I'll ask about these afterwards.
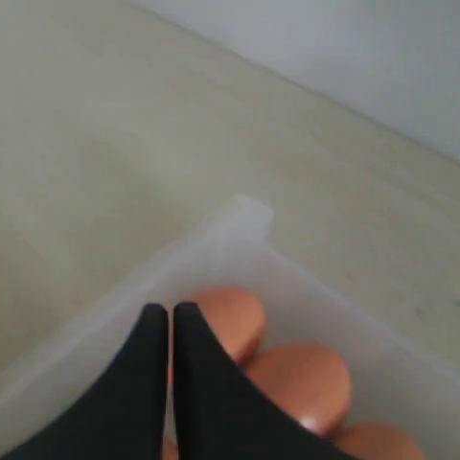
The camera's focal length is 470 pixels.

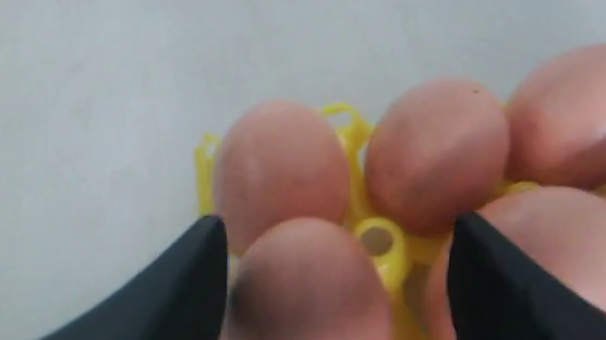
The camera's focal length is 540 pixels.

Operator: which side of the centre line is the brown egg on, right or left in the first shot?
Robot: Right.
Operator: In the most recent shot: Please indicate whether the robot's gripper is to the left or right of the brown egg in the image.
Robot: Left.
